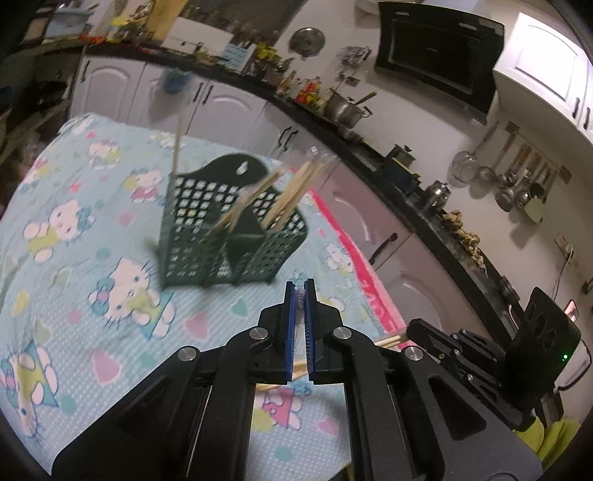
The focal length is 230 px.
Let me know the depth of the point at column 371, row 365. Measure in centimetres.
=> I'd estimate 6.1 cm.
Going by depth from the camera, is the point at column 378, row 320 the nearer one relative to the point at column 378, row 114? Reply YES or NO.
=> YES
Which one's nearer, the point at column 358, row 196 or the point at column 330, row 99?
=> I'd say the point at column 358, row 196.
Give the depth of the point at column 155, row 88 relative to the camera. Measure in centimetres.
=> It's 89.9 cm away.
i need the depth for the point at column 481, row 269
Measure in centimetres.
=> 70.1 cm or so.
